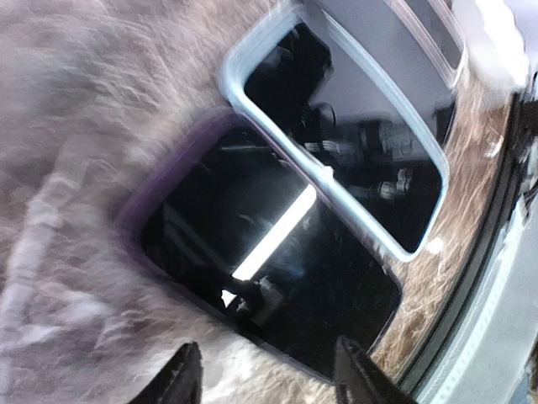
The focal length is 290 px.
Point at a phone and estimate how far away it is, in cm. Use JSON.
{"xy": [241, 231], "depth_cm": 12.9}
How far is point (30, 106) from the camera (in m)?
0.095
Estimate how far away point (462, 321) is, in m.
0.211
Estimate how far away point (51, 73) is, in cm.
9.8
